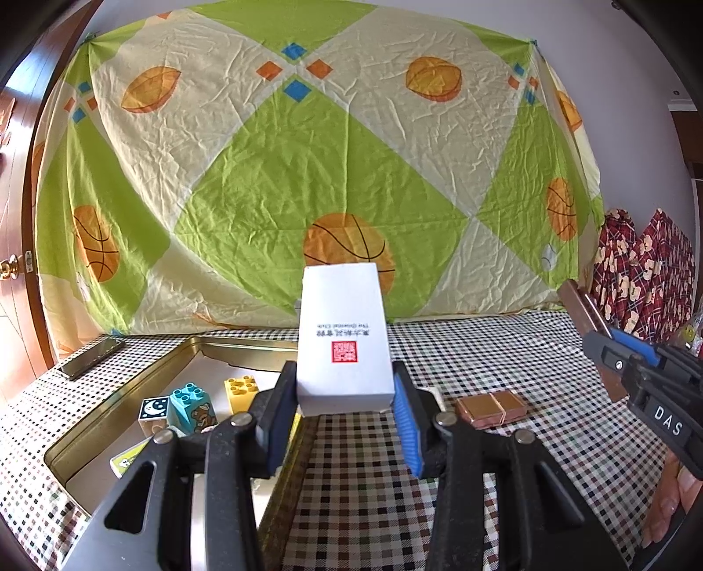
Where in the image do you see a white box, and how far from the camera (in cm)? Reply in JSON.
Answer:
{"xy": [345, 338], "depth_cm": 11.8}

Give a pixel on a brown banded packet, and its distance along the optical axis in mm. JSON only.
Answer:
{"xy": [491, 407], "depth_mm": 229}

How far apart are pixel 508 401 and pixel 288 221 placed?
396mm

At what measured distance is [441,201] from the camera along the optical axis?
0.438 metres

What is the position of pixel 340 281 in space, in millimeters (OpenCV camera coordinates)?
(-2, -10, 138)

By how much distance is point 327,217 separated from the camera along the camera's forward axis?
16.45 inches

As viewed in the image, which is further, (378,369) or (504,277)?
(504,277)

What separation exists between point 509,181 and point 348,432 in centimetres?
55.0

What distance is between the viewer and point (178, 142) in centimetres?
33.9

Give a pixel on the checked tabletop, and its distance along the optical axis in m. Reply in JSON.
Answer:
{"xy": [505, 351], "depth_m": 0.378}

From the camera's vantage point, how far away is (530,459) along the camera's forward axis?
0.051m

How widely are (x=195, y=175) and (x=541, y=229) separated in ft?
2.346

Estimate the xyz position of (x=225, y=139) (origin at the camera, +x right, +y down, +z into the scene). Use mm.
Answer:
(-196, -266, 355)

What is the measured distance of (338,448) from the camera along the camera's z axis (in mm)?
216

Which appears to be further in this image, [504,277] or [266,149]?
[504,277]

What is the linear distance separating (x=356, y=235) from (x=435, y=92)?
1.112 ft

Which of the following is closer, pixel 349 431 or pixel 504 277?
pixel 349 431

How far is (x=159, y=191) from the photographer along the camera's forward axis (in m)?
0.361

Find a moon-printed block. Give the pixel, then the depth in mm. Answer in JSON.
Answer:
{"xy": [154, 410], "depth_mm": 190}

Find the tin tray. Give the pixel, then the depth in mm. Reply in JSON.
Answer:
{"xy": [145, 374], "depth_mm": 232}

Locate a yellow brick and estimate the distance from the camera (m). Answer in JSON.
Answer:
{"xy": [240, 388], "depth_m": 0.235}

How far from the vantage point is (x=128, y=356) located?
35.5cm

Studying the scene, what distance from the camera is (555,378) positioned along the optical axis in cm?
28.0
